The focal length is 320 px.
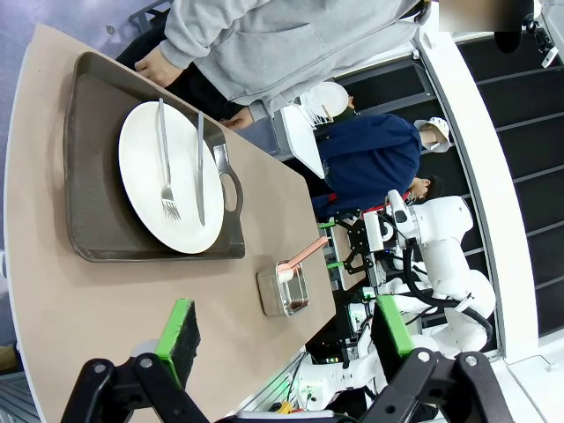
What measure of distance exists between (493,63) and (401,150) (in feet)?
10.176

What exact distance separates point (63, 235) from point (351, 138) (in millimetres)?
1816

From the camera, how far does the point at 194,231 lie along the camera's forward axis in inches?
19.94

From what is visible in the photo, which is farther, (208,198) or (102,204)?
(208,198)

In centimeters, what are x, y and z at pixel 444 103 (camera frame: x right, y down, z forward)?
(215.9, -149.4, 368.5)

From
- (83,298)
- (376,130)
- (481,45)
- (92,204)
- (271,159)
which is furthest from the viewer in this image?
(481,45)

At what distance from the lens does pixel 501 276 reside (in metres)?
3.362

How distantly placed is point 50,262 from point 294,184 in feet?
3.141

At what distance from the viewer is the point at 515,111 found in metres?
3.231

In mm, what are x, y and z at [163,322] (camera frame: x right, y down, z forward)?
(-164, 147, 410)

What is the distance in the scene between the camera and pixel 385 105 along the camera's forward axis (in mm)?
4035

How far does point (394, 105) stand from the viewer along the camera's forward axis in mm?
3988

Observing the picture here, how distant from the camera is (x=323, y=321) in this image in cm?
107.6

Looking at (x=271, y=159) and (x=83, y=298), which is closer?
(x=83, y=298)

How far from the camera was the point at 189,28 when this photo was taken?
494 millimetres

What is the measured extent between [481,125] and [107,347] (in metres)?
4.373

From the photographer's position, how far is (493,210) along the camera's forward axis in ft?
11.177
